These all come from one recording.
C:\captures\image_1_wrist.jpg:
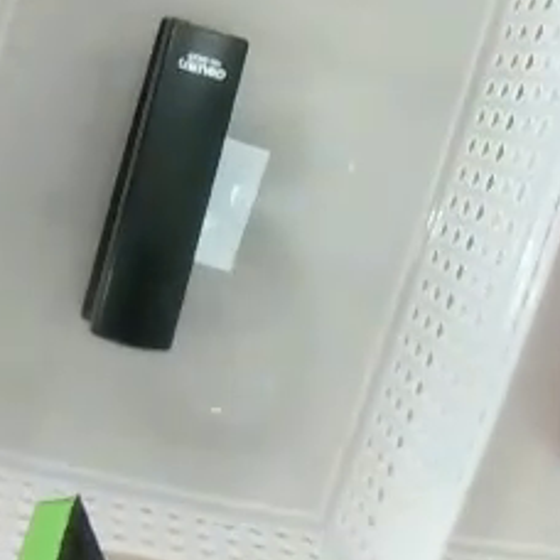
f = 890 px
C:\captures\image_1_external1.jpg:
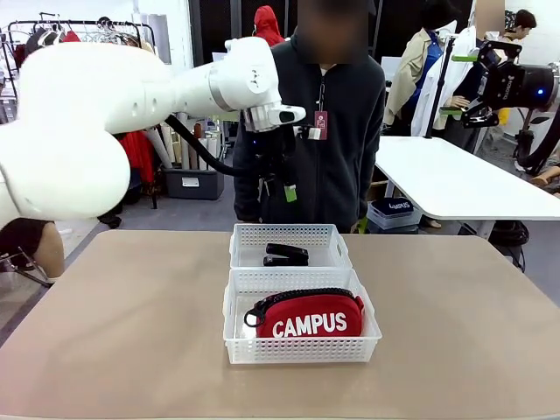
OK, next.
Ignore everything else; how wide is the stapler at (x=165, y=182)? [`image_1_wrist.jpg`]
1.2 inches
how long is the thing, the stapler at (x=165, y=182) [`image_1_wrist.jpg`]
4.2 inches
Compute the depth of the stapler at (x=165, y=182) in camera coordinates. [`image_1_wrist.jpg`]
11.5 inches
